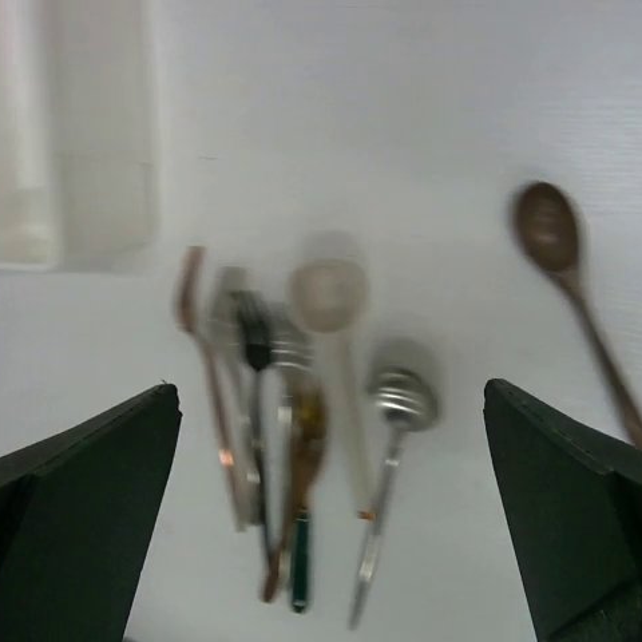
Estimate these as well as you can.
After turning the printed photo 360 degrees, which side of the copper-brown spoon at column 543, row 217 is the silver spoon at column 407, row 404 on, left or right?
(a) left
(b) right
(a) left
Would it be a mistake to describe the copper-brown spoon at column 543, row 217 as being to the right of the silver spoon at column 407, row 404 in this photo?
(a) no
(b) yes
(a) no
